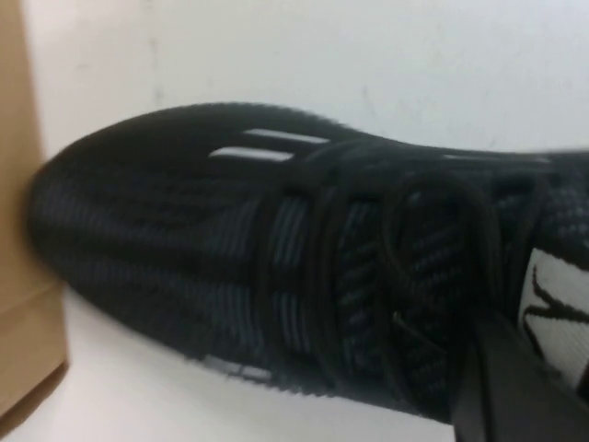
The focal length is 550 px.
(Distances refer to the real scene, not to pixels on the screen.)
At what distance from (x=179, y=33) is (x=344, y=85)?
0.215 feet

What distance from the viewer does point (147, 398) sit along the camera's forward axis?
0.25 m

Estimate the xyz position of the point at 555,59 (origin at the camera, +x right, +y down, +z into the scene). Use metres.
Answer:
(0.098, -0.062, 0.207)

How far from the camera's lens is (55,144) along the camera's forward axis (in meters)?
0.22

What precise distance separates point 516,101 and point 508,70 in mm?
12

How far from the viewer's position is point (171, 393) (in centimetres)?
24.8

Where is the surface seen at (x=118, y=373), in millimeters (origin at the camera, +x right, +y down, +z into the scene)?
(-76, 64, 247)

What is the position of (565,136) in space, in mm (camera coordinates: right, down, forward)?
(104, -35, 212)

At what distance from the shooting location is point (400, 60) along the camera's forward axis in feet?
0.69

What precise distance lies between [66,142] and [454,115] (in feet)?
0.50

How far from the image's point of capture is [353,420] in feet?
0.81

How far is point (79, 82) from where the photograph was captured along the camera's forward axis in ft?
0.72

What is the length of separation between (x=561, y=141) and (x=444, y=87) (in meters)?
0.05

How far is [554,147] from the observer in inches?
8.40

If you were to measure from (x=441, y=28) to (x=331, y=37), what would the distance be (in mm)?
40

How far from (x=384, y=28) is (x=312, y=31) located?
2.6 cm

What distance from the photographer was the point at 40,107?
0.719 ft

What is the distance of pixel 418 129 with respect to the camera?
0.21m
